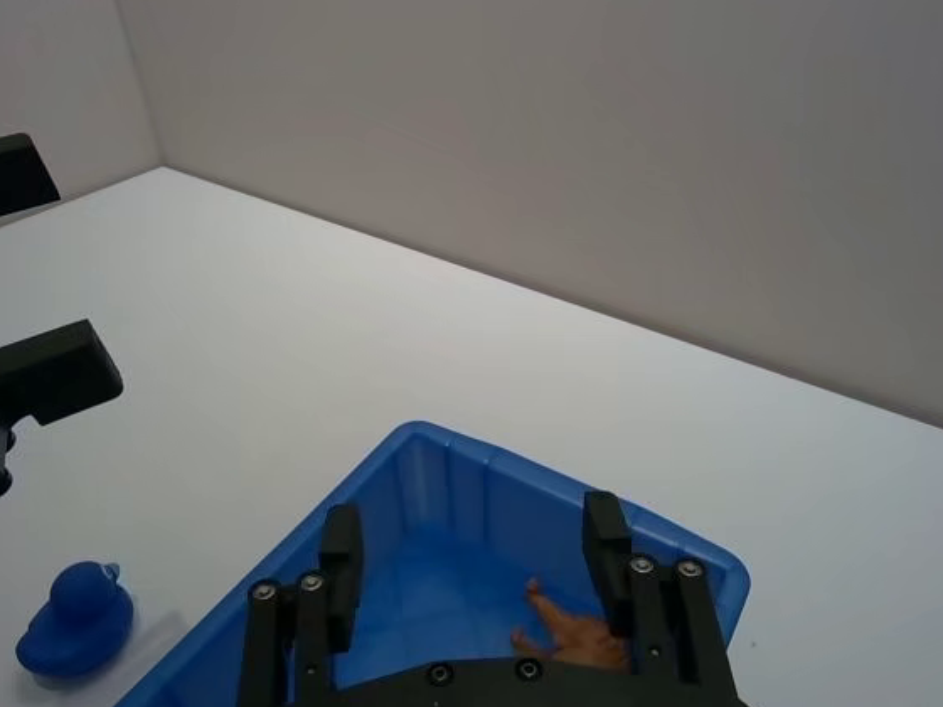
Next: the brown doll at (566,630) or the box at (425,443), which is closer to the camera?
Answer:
The brown doll.
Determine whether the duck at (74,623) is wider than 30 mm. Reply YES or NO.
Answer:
YES.
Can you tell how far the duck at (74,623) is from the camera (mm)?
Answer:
Approx. 313 mm.
